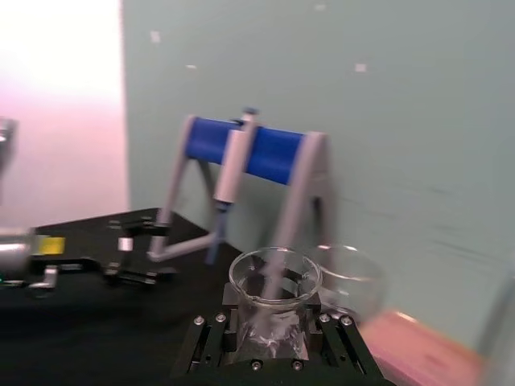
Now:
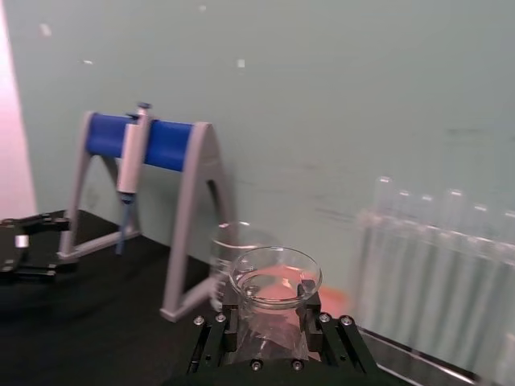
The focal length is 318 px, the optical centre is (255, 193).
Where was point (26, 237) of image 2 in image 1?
[129, 240]
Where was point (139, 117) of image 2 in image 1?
[245, 123]
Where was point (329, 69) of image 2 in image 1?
[483, 74]
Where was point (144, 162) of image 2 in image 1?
[245, 170]
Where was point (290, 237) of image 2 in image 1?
[402, 270]
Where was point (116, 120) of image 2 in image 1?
[219, 125]
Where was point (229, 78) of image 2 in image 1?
[344, 84]
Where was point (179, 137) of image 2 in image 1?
[286, 146]
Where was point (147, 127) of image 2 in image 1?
[253, 134]
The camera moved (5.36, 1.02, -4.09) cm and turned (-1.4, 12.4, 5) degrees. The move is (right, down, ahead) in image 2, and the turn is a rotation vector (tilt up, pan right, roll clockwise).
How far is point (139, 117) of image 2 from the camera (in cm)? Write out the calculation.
Same point in image 1: (245, 123)
Lens distortion: small
Without the rotation = (245, 123) rotated by (1.4, -12.4, -5) degrees = (168, 117)
Disparity in x = 168 - 139 = 29 px
Pixels from centre = 168 - 255 = -87 px
Depth = (focal length × move right - pixels from centre × move ahead) / disparity = (318 × 5.36 - (-87) × (-4.09)) / 29 = (1704.48 - 355.83) / 29 = 1348.65 / 29 = 46.5 cm
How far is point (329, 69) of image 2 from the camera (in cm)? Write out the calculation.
Same point in image 1: (483, 74)
Lens distortion: small
Without the rotation = (483, 74) rotated by (1.4, -12.4, -5) degrees = (383, 64)
Disparity in x = 383 - 329 = 54 px
Pixels from centre = 383 - 255 = 128 px
Depth = (focal length × move right - pixels from centre × move ahead) / disparity = (318 × 5.36 - 128 × (-4.09)) / 54 = (1704.48 - (-523.52)) / 54 = 2228 / 54 = 41.3 cm
